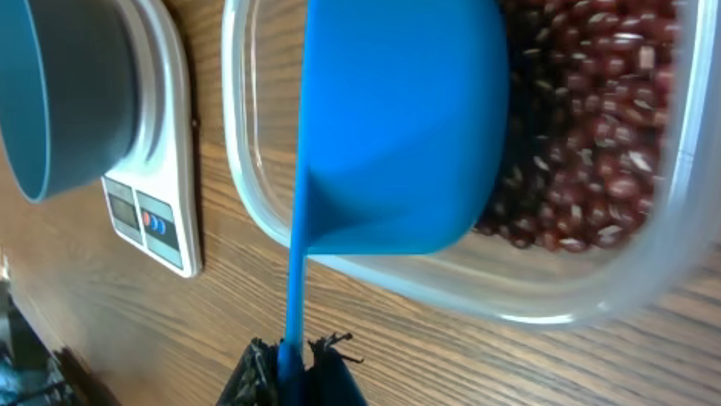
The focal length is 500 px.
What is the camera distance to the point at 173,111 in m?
0.333

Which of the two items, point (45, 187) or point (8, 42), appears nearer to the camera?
point (45, 187)

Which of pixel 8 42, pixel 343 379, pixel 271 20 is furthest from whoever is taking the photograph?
pixel 8 42

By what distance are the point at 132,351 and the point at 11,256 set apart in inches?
24.98

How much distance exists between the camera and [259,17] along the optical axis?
0.185m

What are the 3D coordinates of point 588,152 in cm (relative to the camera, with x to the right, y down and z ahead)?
(5.8, -1.3, 13.5)

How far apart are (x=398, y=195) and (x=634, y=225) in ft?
0.192

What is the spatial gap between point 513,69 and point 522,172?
3.0 cm

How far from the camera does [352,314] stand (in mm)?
272

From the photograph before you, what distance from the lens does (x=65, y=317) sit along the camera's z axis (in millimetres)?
709

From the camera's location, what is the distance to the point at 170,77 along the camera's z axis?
32.7cm

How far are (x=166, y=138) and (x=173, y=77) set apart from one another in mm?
45

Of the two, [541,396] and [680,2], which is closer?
[680,2]

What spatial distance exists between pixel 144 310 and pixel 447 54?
0.460 meters

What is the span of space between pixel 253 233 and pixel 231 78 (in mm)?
154

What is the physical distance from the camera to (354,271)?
166mm

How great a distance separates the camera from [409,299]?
244 mm

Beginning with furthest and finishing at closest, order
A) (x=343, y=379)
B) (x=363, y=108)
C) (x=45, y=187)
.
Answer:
(x=45, y=187), (x=363, y=108), (x=343, y=379)

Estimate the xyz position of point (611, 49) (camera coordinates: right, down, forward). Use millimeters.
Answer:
(61, -38, 127)

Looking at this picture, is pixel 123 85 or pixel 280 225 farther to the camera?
pixel 123 85

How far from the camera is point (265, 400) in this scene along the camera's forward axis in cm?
6.8

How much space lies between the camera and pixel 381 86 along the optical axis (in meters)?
0.113

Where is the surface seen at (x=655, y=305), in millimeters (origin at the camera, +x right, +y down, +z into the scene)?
(96, 33, 173)
